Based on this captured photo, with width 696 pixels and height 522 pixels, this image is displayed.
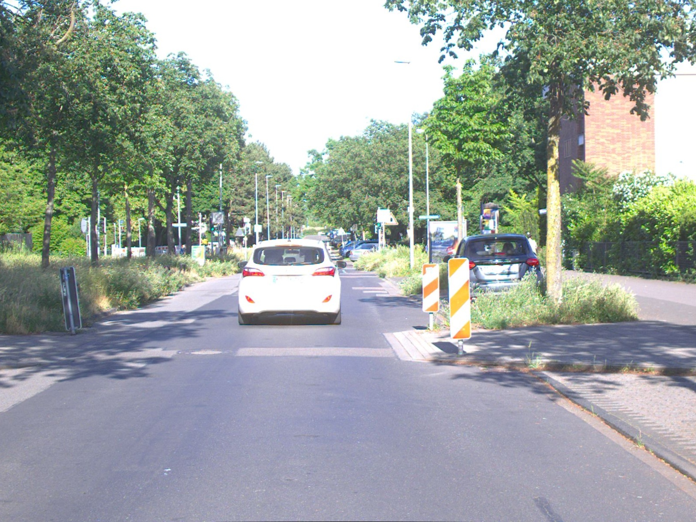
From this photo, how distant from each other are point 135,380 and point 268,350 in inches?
158

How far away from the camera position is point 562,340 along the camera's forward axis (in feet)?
65.8

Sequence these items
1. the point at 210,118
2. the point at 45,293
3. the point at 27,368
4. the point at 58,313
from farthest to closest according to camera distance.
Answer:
1. the point at 210,118
2. the point at 45,293
3. the point at 58,313
4. the point at 27,368

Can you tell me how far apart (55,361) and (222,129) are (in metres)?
46.8

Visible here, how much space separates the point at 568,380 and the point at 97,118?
25765mm

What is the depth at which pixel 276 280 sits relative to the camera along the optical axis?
2487 cm

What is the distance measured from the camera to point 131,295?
112 ft

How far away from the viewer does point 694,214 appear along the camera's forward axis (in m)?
39.6

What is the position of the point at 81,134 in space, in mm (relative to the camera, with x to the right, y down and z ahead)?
(-7679, -3640, 42960)

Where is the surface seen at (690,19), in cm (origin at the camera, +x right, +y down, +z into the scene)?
(515, -360, 2243)

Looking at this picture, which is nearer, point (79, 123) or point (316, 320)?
point (316, 320)

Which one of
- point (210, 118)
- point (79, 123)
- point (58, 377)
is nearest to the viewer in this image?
point (58, 377)

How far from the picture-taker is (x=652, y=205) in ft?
142

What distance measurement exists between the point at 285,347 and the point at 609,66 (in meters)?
7.45

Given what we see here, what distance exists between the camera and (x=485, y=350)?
62.3 feet

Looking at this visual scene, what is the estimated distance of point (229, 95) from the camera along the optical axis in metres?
66.2

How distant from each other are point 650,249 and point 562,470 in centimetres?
3559

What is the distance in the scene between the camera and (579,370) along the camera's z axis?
55.5 ft

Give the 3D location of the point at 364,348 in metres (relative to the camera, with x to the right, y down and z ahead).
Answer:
(0.22, 1.16, 20.02)

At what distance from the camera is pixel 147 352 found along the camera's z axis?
19.9m

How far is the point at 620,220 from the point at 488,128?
10655mm

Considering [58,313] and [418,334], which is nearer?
[418,334]

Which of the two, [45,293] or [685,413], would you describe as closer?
[685,413]
